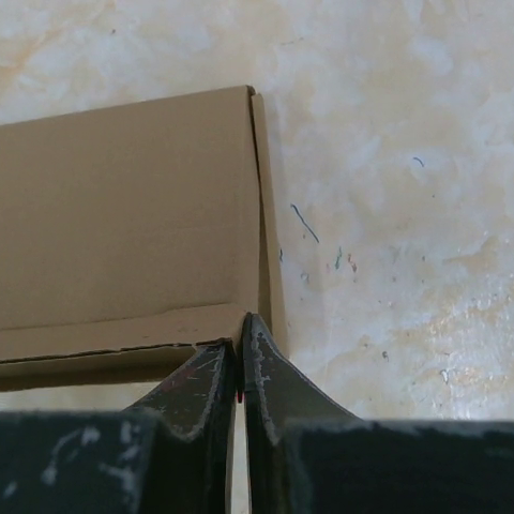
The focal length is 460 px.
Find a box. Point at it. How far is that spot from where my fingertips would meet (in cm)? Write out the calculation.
Where the fingertips would meet: pixel (241, 324), depth: about 14.9 cm
Box: pixel (50, 251), depth: about 17.1 cm
Ahead = object depth - fingertip depth = 17.1 - 14.9 = 2.2 cm
Right of the fingertips: about -7.1 cm
Down from the fingertips: about -2.4 cm
Straight-line distance = sqrt(ahead^2 + right^2 + down^2) = sqrt(2.2^2 + (-7.1)^2 + (-2.4)^2) = 7.8 cm
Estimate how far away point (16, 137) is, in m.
0.231
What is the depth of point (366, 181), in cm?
24.1
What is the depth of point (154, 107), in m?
0.231
